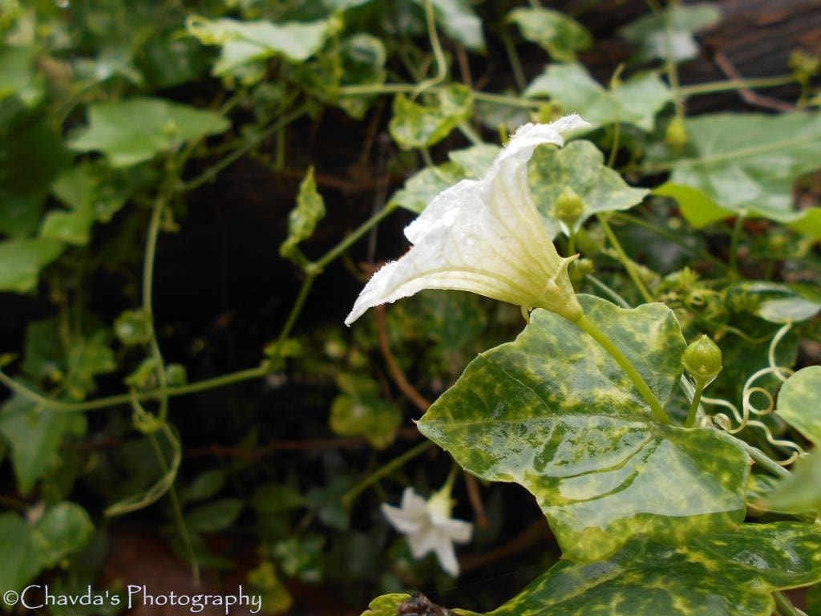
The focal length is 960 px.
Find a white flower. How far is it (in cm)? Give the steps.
Position in the image: (484, 238)
Edges: (346, 323), (588, 125)
Span in the image = √((588 − 346)² + (323 − 125)²) = 313 px
Physical span ≈ 4.7 cm
Distance = focal length × physical span ÷ span in the image = 960 × 4.7 ÷ 313 = 14.4 cm
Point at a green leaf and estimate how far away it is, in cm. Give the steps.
Position in the image: (592, 431)
Edges: (467, 370), (742, 508)
Span in the image = √((742 − 467)² + (508 − 370)²) = 308 px
Physical span ≈ 4.7 cm
Distance = focal length × physical span ÷ span in the image = 960 × 4.7 ÷ 308 = 14.6 cm
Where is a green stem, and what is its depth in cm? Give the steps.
Position in the image: (176, 511)
Edges: (151, 434), (198, 583)
Span in the image = √((198 − 151)² + (583 − 434)²) = 156 px
Physical span ≈ 4.5 cm
Distance = focal length × physical span ÷ span in the image = 960 × 4.5 ÷ 156 = 27.7 cm
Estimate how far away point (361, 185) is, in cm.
28.8
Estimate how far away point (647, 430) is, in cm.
14.7
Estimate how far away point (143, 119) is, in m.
0.269
